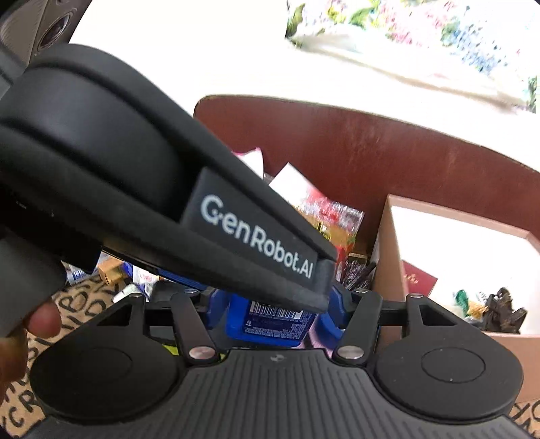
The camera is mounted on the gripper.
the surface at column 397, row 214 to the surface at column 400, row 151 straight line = 10.9 centimeters
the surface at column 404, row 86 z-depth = 35.5 centimeters
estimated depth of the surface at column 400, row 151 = 38.3 centimeters
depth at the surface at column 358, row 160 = 41.2 centimeters
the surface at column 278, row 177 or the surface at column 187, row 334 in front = the surface at column 187, row 334
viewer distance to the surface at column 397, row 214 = 40.3 centimeters
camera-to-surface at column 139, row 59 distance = 49.3 centimeters
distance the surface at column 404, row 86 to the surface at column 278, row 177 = 27.8 centimeters
